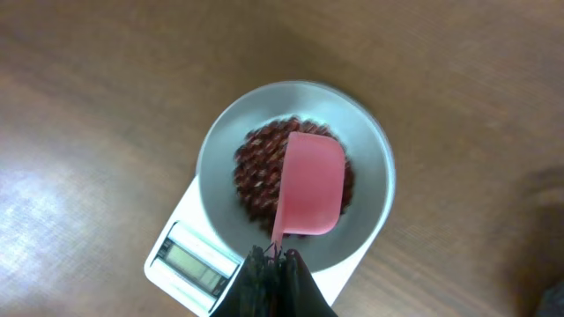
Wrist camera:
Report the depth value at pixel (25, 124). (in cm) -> Around 29.5 cm.
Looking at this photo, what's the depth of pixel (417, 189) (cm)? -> Close to 25.0 cm.
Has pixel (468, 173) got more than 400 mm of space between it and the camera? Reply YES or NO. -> NO
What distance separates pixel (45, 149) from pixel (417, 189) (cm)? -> Close to 36.5 cm.
